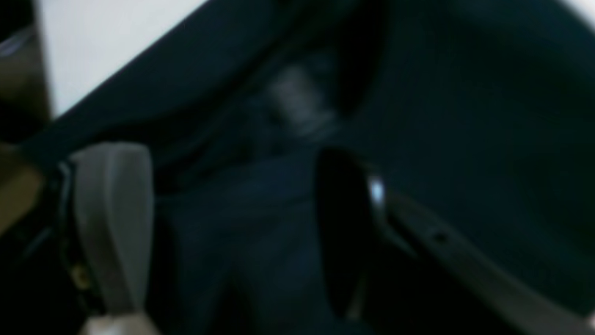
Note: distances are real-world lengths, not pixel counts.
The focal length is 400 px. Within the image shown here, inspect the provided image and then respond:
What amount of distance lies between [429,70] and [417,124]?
1.26 inches

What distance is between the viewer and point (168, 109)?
0.200m

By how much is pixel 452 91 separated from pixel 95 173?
0.198m

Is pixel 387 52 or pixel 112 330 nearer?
pixel 112 330

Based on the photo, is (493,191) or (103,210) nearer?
(103,210)

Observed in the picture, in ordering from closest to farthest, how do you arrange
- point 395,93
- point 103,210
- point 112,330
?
point 103,210 < point 112,330 < point 395,93

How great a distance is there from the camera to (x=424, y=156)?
0.712 feet

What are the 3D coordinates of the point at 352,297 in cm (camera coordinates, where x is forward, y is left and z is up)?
(9.4, -1.2, -3.0)

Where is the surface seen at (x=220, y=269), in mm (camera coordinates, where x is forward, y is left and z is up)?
(181, 36, -48)

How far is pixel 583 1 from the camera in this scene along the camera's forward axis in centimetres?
26.2

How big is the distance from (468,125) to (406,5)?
7.6cm

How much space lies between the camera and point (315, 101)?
217mm

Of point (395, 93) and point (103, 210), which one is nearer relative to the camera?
point (103, 210)

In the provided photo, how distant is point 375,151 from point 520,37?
106 millimetres

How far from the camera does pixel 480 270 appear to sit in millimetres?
72

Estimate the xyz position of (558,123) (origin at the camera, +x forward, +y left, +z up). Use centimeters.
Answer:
(23.1, -13.1, 2.1)

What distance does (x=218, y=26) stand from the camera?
220 mm

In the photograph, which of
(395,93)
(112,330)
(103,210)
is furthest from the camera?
(395,93)

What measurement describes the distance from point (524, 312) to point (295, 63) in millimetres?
181

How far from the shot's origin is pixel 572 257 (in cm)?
20.7

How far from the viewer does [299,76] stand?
0.220 meters

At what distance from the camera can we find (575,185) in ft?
0.723

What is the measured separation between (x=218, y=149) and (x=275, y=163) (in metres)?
0.030
